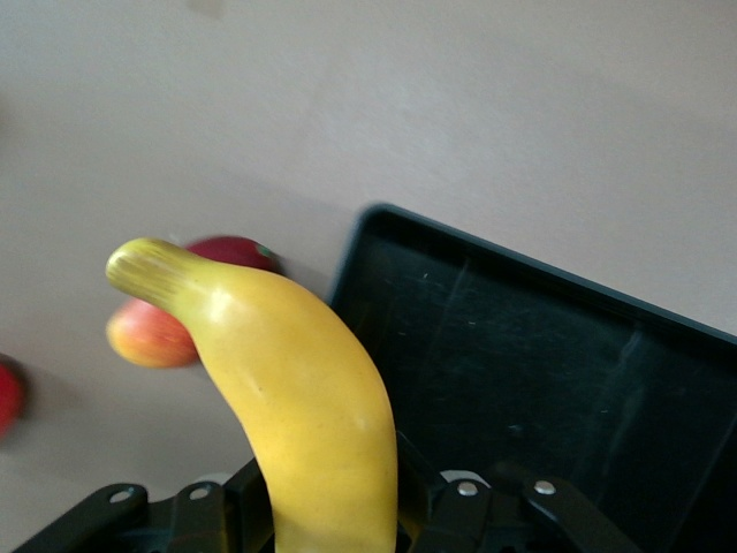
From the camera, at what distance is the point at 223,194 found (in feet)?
1.036

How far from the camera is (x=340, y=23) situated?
0.980 feet

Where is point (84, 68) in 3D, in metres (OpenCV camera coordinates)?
(-0.198, -0.147, 0.305)

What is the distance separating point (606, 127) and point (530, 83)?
0.199 feet

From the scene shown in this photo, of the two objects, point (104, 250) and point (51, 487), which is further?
point (51, 487)

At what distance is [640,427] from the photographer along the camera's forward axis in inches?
13.02

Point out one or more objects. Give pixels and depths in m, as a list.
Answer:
- dark-red-and-yellow fruit [150, 335]: 0.282 m
- box [554, 346]: 0.323 m
- banana [301, 392]: 0.111 m

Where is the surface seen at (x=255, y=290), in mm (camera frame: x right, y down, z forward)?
(-31, 3, 119)

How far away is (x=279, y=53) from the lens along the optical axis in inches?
11.90

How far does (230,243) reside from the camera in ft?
0.929

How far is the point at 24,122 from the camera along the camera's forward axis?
0.311m

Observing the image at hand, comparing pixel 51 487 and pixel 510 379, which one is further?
pixel 51 487

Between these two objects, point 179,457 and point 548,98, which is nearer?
point 548,98

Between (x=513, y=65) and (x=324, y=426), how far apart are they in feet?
0.931

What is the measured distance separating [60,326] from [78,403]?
0.201 ft

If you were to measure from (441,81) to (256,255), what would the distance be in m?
0.171

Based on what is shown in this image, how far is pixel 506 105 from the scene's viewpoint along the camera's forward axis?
30.4 centimetres

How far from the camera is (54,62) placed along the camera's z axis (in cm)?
30.4
